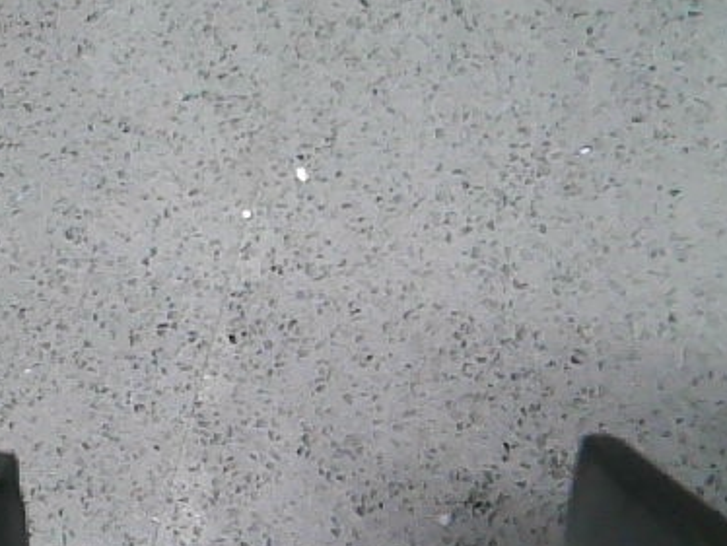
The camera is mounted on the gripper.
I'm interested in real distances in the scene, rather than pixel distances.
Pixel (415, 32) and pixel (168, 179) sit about 91 mm from each other.
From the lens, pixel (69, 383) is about 282 mm away.
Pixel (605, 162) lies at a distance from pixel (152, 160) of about 139 mm.
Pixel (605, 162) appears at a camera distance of 281 mm.
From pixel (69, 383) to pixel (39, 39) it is 125 mm.
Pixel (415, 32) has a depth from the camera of 305 mm.
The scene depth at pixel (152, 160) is 303 mm.
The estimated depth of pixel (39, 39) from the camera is 326 mm.
